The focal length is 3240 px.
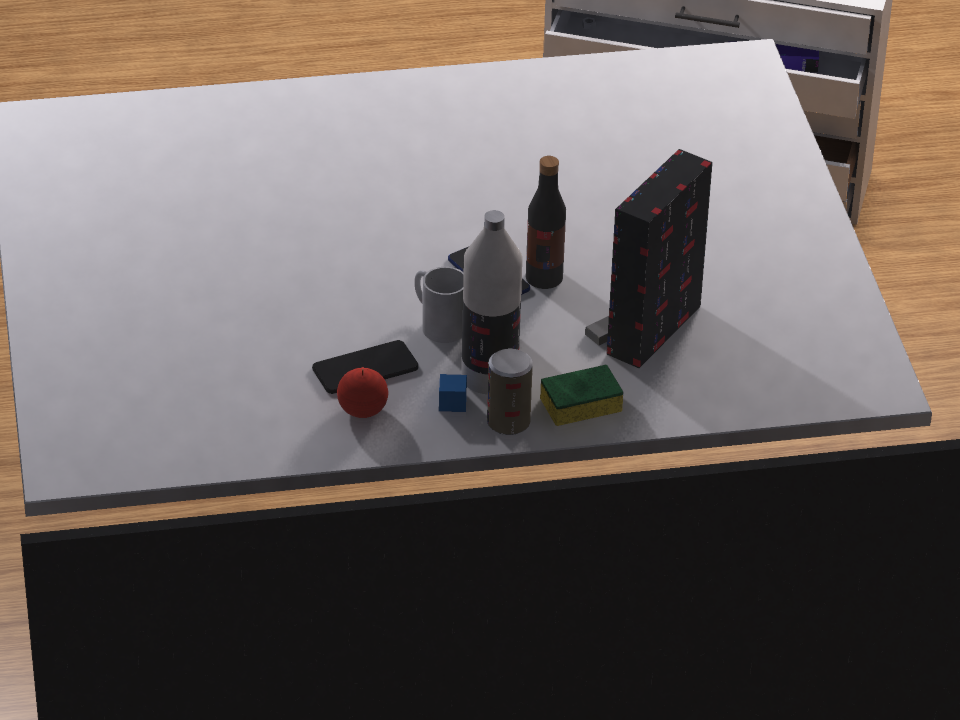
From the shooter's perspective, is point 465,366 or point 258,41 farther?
point 258,41

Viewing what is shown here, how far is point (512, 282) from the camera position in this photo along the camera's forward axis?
4.844 metres

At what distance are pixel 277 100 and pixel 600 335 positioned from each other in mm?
835

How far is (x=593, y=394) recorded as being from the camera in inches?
193.51

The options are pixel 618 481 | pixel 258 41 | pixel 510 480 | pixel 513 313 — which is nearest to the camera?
pixel 618 481

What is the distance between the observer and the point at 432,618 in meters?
4.571

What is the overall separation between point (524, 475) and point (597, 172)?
932mm

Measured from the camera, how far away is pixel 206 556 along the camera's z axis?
442.0 cm

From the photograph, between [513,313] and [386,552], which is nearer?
[386,552]

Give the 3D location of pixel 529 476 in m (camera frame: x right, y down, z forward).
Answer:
(0.094, 0.222, 6.168)

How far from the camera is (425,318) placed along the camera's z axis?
505.4cm

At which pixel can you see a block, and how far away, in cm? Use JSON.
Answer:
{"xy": [452, 393], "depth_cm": 491.4}

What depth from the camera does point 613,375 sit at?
16.244 feet

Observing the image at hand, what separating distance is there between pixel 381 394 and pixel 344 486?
126.6cm

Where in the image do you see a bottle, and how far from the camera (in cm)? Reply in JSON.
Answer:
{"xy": [546, 229], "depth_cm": 509.6}

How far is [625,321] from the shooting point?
16.357 ft

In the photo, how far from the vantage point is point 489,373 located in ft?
15.901

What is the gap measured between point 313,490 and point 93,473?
133.9 cm

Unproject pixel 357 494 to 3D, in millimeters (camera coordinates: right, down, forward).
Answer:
(-231, 254, 6119)
